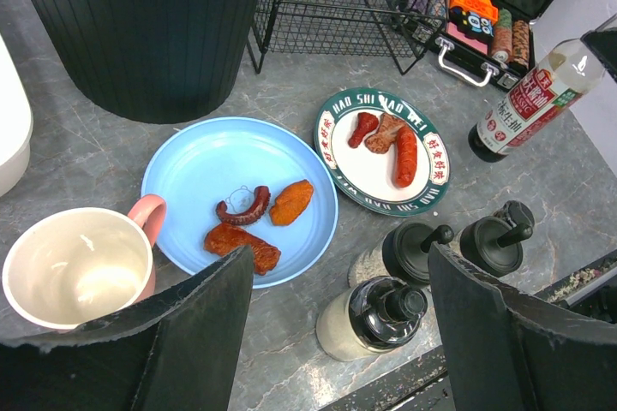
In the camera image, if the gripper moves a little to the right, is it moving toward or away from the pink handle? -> away from
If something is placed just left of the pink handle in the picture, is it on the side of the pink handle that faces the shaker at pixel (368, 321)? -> no
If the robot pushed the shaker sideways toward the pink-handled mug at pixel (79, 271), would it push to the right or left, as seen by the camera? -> left
